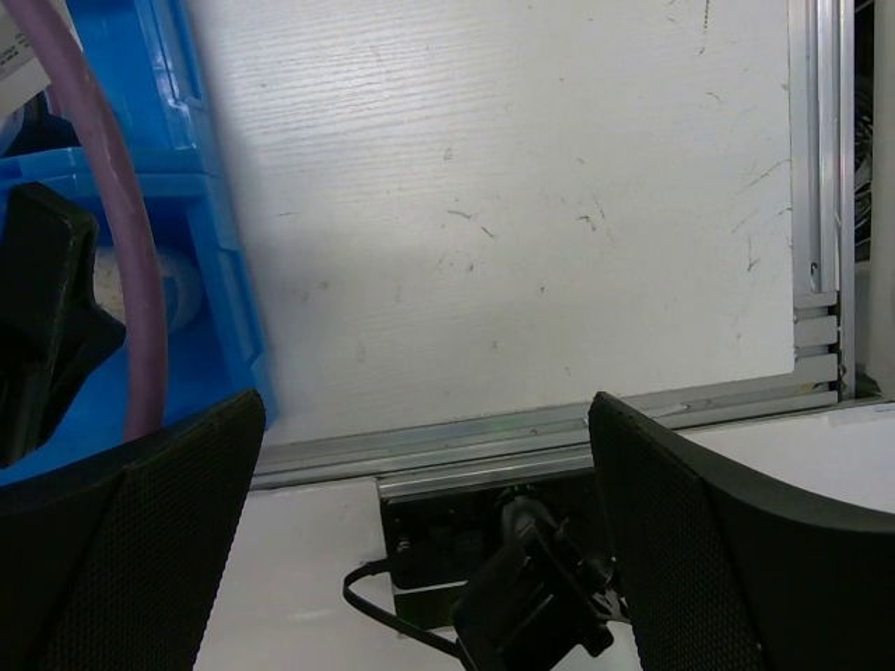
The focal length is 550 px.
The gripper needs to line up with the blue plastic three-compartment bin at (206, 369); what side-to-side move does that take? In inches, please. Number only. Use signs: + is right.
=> -6.2
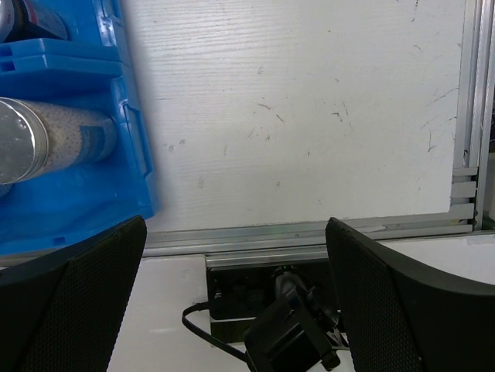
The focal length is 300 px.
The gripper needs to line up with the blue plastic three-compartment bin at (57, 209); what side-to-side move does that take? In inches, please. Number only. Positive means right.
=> -8.7
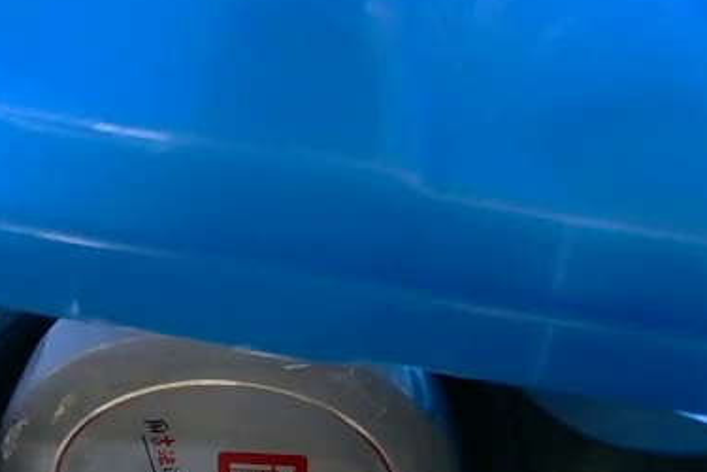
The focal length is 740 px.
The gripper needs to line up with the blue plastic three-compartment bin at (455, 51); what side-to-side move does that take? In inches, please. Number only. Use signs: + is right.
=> +0.9
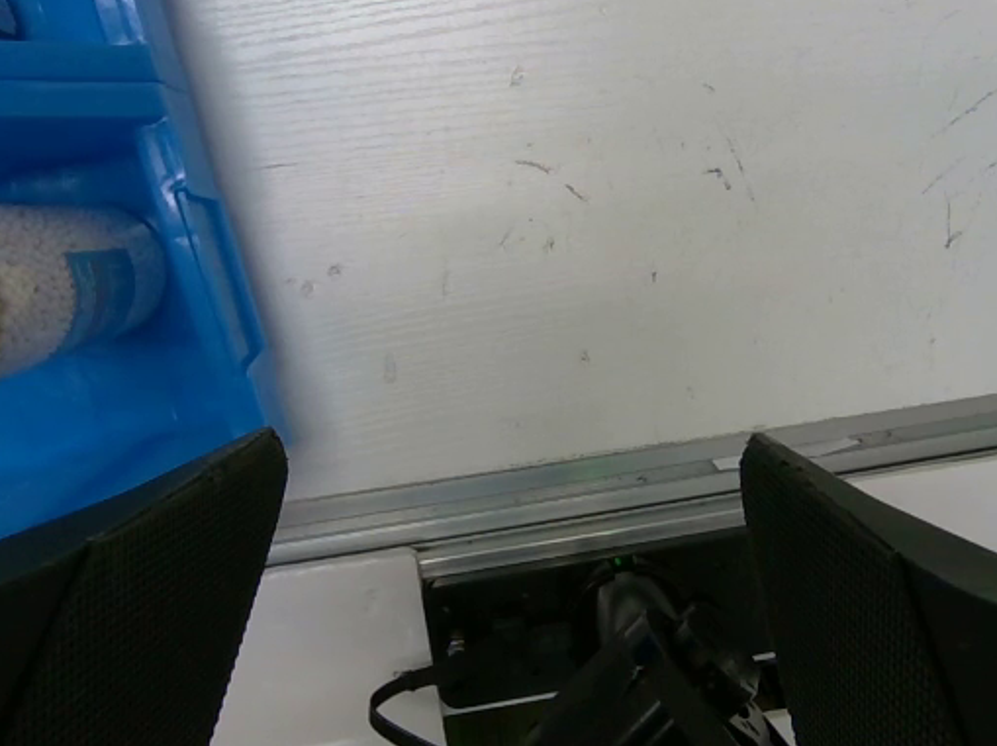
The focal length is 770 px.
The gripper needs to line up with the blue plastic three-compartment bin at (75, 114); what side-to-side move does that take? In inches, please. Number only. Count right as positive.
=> -5.9
